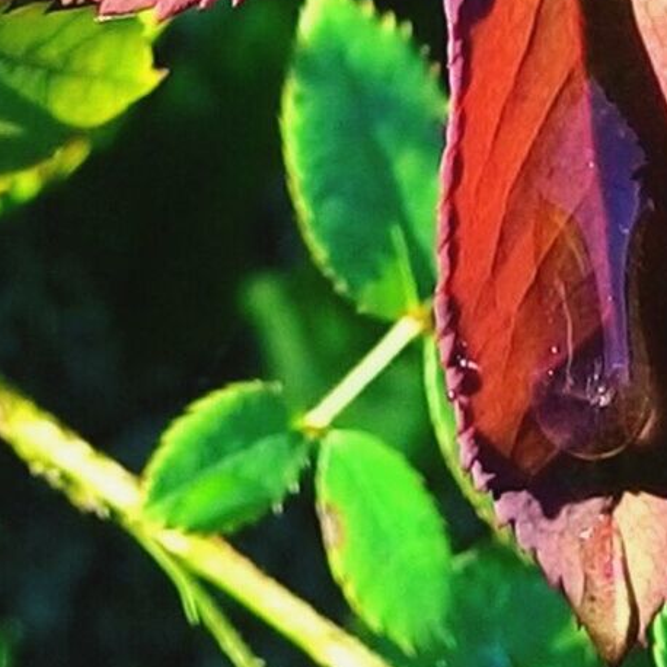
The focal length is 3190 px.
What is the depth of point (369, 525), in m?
0.20
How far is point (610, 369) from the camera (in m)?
0.14
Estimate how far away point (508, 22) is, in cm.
14.3
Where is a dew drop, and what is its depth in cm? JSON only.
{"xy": [599, 308], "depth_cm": 14.4}
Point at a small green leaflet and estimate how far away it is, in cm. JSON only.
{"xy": [363, 150], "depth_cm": 21.6}
